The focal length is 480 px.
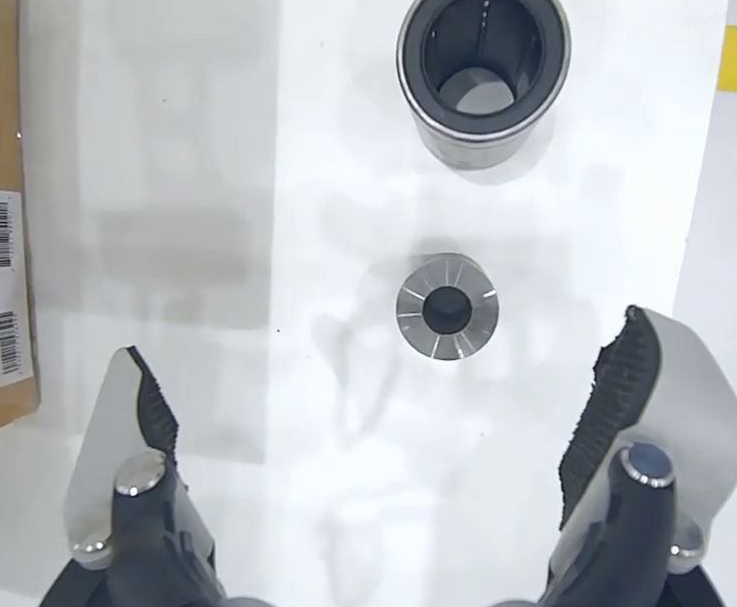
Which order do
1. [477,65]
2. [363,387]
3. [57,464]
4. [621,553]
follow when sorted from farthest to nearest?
1. [57,464]
2. [363,387]
3. [477,65]
4. [621,553]

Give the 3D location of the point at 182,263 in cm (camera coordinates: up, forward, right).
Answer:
(2.0, 24.6, -9.5)

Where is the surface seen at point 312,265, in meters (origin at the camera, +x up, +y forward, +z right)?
(0.018, 0.232, -0.029)

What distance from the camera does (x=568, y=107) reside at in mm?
197

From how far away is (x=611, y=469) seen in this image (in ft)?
0.253

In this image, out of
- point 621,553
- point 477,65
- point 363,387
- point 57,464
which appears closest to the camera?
point 621,553

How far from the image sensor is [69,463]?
280 millimetres

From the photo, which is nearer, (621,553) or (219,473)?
(621,553)

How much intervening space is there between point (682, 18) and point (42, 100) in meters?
0.301

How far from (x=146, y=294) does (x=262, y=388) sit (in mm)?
77

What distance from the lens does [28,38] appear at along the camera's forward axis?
243 mm

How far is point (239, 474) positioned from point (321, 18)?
0.230 metres

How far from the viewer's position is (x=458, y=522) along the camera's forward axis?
0.237 metres

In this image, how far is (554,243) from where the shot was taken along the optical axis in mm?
207

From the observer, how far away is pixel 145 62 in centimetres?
23.3

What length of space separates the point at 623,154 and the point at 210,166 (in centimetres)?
18.9

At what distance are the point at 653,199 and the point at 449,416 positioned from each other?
0.135 meters

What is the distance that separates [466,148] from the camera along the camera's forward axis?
0.508 feet

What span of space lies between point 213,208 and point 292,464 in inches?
5.38

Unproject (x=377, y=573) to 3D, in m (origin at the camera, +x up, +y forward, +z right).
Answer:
(-0.148, 0.251, 0.003)

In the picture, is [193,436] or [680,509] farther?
[193,436]

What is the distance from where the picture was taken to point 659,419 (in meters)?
0.082
